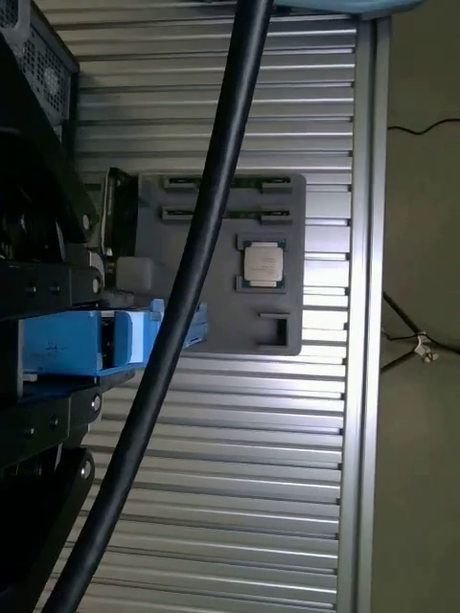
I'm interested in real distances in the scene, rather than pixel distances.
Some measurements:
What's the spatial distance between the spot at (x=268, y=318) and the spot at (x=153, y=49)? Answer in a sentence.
I get 35.4 cm.
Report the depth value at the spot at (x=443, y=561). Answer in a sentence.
I'd estimate 126.0 cm.
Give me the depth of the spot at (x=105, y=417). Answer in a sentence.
The camera is 45.5 cm from the spot at (x=105, y=417).
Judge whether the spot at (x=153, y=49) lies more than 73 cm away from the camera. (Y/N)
N.
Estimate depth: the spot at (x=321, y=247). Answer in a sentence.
The depth is 43.0 cm.
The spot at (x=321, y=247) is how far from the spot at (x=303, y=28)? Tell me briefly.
Around 25.9 cm, point to point.
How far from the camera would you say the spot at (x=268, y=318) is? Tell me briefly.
Depth: 42.5 cm.
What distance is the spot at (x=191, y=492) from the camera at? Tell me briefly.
Somewhere near 44.6 cm.
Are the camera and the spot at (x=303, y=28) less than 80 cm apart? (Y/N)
Y.
